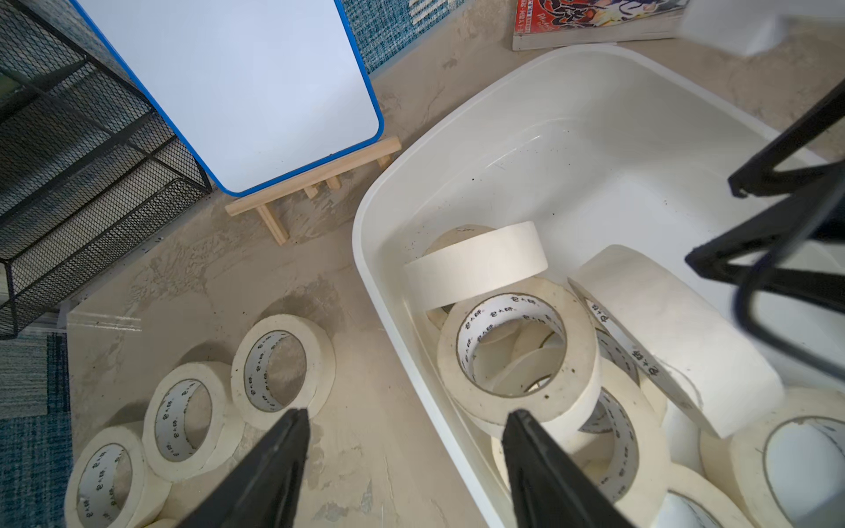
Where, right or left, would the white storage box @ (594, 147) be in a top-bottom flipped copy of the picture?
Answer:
right
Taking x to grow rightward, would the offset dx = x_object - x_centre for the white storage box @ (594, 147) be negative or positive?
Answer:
positive
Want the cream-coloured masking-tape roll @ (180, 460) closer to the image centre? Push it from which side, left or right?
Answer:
left
